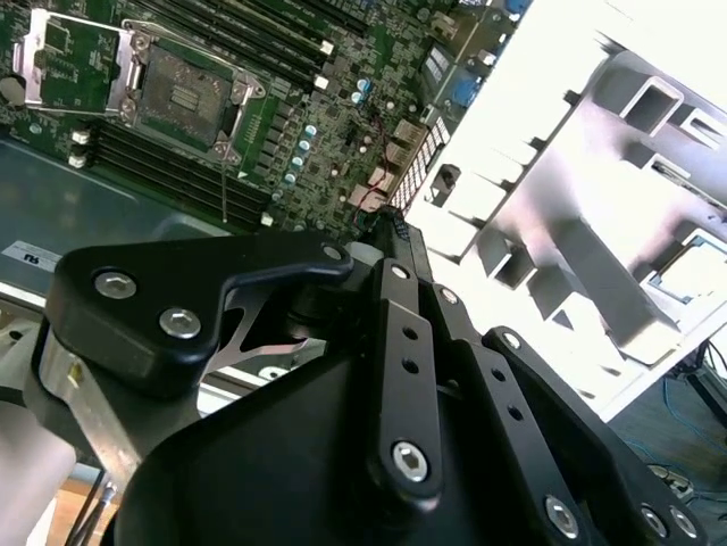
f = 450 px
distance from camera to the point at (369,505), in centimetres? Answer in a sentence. The camera sees the point at (369,505) at a depth of 6.2 cm.
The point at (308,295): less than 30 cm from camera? Yes.
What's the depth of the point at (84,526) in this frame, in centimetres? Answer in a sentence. The point at (84,526) sits 48.5 cm from the camera.
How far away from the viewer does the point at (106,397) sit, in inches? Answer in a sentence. The point at (106,397) is at a depth of 2.8 in.
